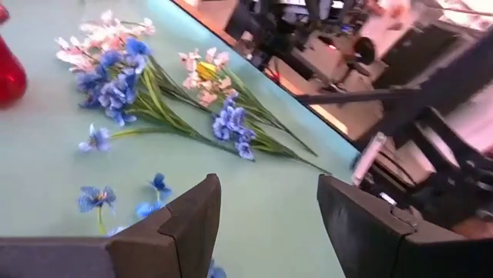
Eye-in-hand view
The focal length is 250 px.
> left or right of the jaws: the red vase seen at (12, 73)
left
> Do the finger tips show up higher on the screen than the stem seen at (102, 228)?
yes
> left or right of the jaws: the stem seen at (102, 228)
left
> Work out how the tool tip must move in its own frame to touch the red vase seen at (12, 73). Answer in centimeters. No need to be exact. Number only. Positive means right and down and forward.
-26, -3, 17
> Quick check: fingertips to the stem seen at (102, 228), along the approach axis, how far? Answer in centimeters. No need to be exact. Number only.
11
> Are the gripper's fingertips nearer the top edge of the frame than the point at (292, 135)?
no
